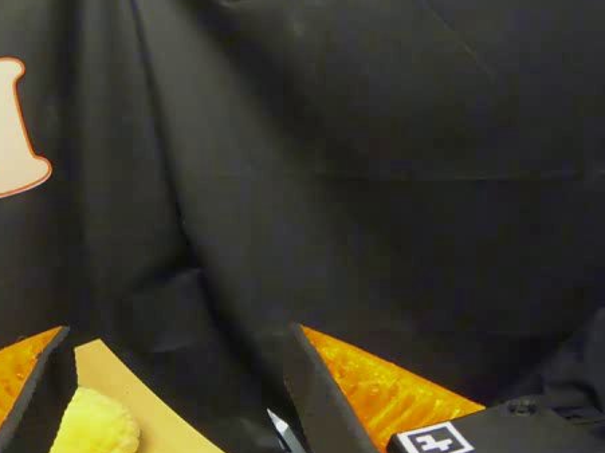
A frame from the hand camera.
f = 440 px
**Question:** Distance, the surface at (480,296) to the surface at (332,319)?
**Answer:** approx 26.7cm

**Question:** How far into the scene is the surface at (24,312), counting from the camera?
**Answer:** Estimated at 69.4cm.

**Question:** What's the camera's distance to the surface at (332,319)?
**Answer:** I'd say 76.4cm.

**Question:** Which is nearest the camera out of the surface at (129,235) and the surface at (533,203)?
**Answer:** Going with the surface at (533,203).

